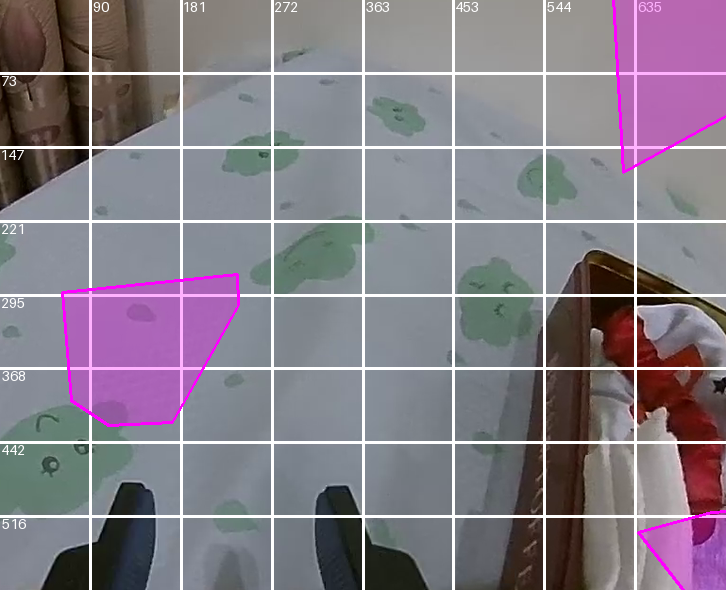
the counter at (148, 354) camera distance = 228 millimeters
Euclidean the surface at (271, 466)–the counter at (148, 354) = 73 millimeters
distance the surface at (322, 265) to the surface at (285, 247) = 23 millimeters
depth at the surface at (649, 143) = 454 millimeters
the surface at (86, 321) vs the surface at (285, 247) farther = The surface at (285, 247)
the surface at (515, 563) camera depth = 185 millimeters
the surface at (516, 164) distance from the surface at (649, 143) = 144 millimeters
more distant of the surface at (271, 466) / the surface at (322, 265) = The surface at (322, 265)
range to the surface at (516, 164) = 426 millimeters
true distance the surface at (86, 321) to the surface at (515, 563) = 202 millimeters
